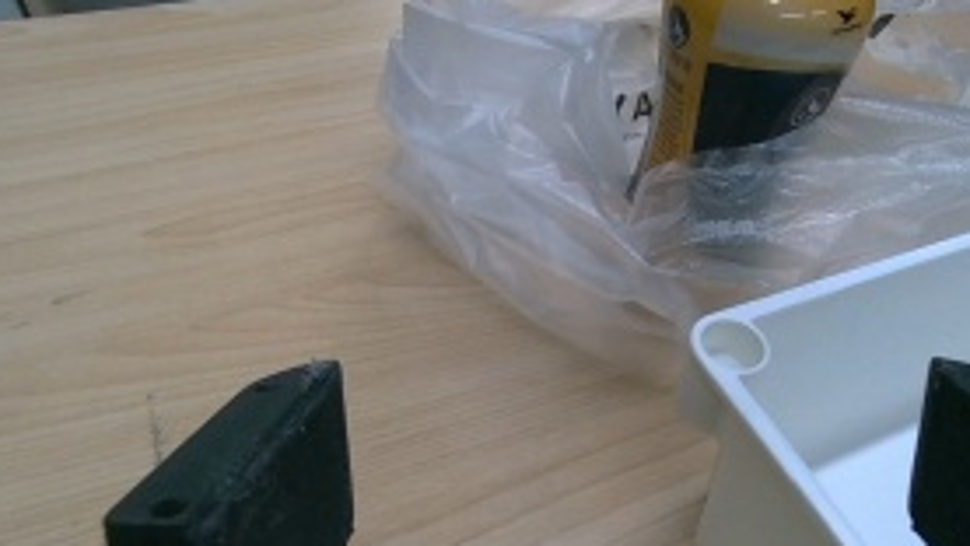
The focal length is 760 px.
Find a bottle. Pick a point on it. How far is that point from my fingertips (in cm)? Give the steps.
Where the fingertips would meet: pixel (619, 411), depth ~ 11.4 cm
Bottle: pixel (768, 8), depth ~ 19.4 cm
Forward = object depth - fingertip depth = 19.4 - 11.4 = 8.0 cm
Right of the fingertips ~ 4.5 cm
Down from the fingertips ~ -9.8 cm
Distance = sqrt(forward**2 + right**2 + down**2) = sqrt(8.0**2 + 4.5**2 + (-9.8)**2) = 13.4 cm
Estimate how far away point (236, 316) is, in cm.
27.3
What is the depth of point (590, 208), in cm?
19.7
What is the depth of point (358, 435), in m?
0.247
